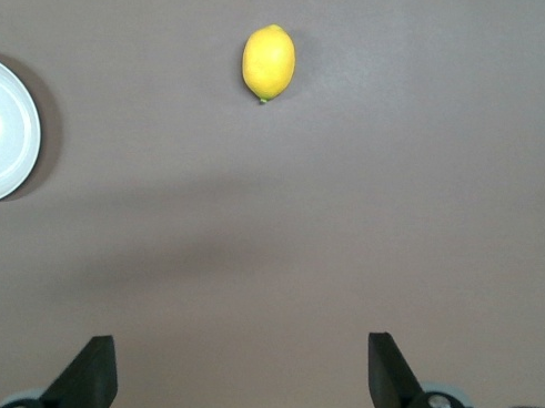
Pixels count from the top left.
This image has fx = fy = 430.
Measured from the fingertips, the lemon is 0.40 m away.
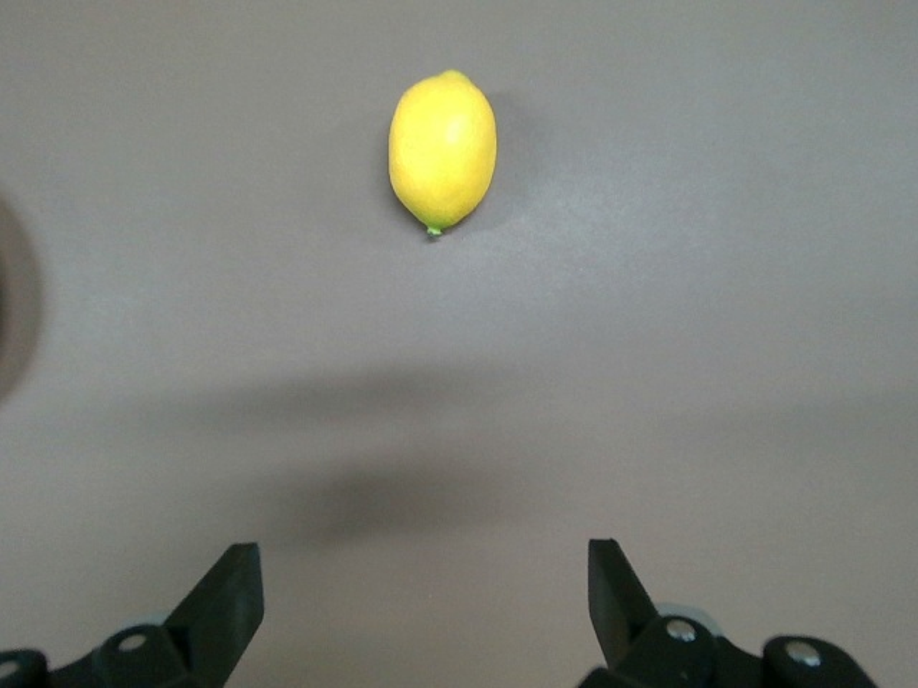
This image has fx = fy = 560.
Measured from the fingertips, the lemon is 0.23 m away.
